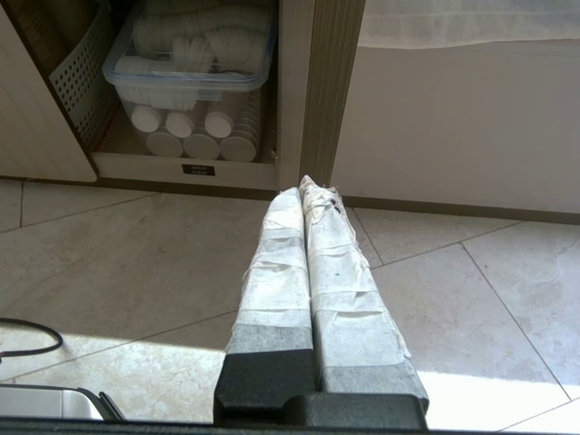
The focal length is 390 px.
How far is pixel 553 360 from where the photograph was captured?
740 millimetres

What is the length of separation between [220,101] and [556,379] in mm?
799

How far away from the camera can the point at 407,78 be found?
24.69 inches

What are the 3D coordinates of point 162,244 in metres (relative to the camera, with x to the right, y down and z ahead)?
(-0.282, 0.060, 0.840)

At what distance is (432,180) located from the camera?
2.685 feet

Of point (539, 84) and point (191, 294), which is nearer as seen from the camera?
point (539, 84)

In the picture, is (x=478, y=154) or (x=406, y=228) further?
(x=406, y=228)

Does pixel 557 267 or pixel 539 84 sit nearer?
pixel 539 84

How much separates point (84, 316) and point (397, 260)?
2.130 ft

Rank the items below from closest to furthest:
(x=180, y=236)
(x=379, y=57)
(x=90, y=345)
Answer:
(x=379, y=57), (x=90, y=345), (x=180, y=236)

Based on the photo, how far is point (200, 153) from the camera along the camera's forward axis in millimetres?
849

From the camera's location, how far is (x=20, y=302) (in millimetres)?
749

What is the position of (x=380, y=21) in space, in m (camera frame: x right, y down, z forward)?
(0.123, -0.269, 0.539)

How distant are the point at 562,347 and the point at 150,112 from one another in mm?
916

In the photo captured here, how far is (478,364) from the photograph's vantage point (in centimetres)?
73.0

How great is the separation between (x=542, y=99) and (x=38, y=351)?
98.1 cm

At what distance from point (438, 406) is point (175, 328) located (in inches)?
19.51

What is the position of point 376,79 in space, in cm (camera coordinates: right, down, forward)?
(13.7, -22.2, 63.1)

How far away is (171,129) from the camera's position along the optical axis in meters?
0.800

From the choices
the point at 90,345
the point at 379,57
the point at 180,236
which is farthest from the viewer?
the point at 180,236

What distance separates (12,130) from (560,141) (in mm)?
1036

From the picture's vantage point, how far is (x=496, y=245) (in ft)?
2.885

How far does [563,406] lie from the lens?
27.40 inches
